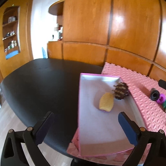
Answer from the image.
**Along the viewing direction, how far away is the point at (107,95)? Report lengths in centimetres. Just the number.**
24

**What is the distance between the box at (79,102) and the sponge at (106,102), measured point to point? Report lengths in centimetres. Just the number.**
8

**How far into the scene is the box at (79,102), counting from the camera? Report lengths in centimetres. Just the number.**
21

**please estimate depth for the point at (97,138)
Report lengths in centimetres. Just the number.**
15

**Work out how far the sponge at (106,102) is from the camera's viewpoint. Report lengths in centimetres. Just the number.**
21

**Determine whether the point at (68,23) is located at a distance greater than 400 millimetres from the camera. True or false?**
True

